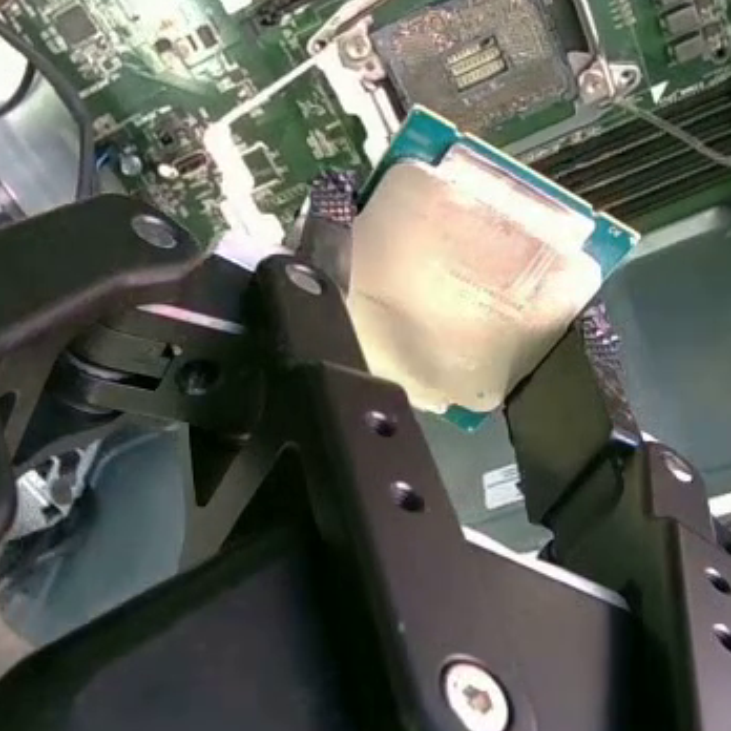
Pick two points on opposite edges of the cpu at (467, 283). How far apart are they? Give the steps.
Actual span ≈ 4.2 cm
Edge pixels: (355, 217), (557, 337)
Span in the image = √((557 − 355)² + (337 − 217)²) = 235 px
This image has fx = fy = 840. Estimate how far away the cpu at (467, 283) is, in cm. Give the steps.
Distance from the camera = focal length × actual span / span in the image = 840 × 4.2 / 235 = 15.0 cm
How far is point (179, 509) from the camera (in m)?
0.335
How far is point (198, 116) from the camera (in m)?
0.309
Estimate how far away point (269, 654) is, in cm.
6.5
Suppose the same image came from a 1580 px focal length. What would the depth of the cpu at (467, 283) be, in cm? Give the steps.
Distance from the camera = focal length × actual span / span in the image = 1580 × 4.2 / 235 = 28.2 cm
